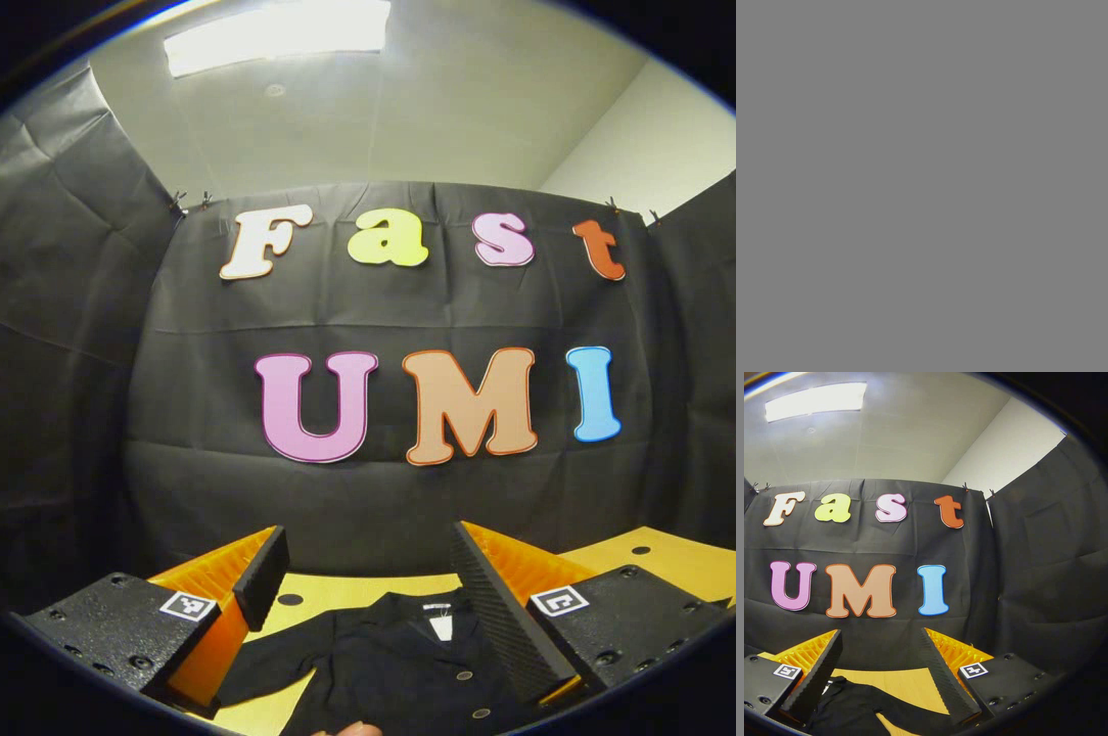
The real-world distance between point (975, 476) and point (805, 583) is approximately 1.86 metres.
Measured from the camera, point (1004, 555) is 1.03 metres away.
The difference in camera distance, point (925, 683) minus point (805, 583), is -0.15 metres.
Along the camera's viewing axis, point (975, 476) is 1.59 metres out.
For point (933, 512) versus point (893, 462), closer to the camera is point (933, 512).
